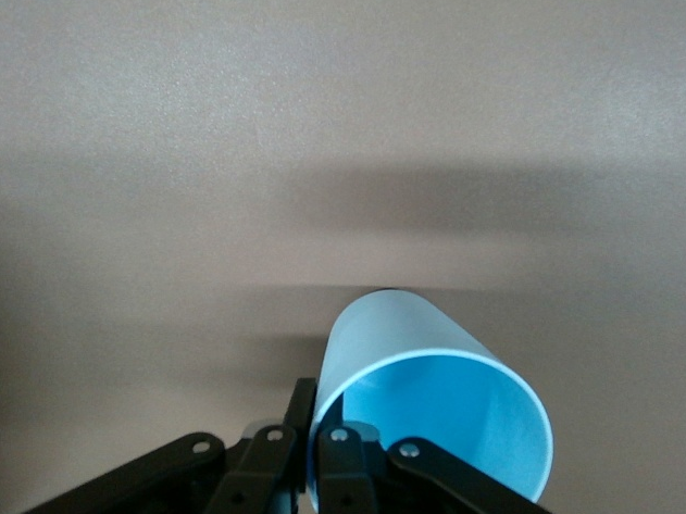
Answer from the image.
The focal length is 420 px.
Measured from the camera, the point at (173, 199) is 19.3 cm away.
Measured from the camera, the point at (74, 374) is 21.5 cm away.
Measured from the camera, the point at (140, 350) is 21.1 cm away.
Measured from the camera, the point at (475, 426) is 16.6 cm away.
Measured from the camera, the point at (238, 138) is 18.6 cm away.
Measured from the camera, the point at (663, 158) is 18.4 cm away.
